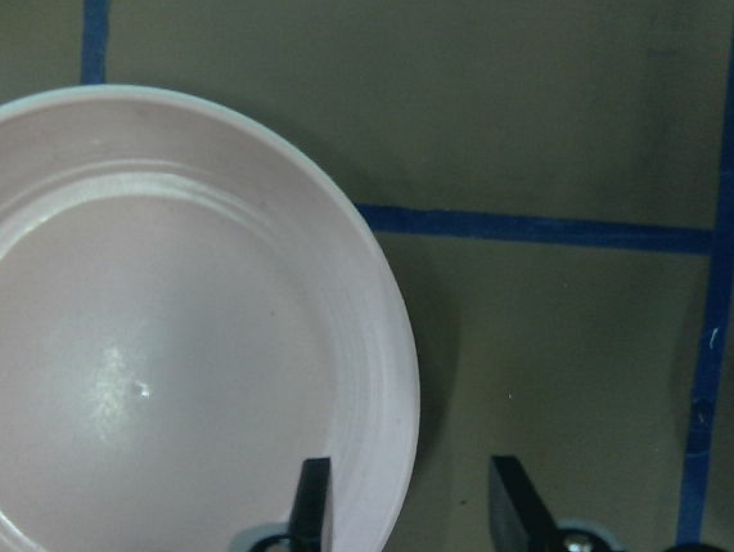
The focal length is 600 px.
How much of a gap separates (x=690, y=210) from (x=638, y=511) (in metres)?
0.121

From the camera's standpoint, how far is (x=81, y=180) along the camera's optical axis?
206 millimetres

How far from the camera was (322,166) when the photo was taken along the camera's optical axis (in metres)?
0.223

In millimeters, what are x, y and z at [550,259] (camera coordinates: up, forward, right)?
(6, 228, 70)

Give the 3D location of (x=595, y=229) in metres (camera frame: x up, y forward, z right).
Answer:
(0.017, 0.227, 0.086)

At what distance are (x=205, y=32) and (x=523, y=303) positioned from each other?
0.154m

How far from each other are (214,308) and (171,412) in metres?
0.043

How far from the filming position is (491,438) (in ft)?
0.777

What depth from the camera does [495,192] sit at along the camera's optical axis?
0.225m

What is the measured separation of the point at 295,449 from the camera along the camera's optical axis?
0.741ft

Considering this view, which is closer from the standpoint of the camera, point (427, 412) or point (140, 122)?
point (140, 122)

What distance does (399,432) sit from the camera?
21.2 cm

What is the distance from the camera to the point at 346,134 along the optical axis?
0.729ft

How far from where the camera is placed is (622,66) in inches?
8.66

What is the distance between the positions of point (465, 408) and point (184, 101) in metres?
0.151

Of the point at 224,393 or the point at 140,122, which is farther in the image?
the point at 224,393

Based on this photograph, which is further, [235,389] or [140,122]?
[235,389]

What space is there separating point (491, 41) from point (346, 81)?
0.055 metres

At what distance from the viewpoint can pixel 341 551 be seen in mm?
218

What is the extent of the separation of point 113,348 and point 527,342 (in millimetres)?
155

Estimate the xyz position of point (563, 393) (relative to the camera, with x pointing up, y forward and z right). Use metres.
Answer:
(-0.046, 0.235, 0.077)
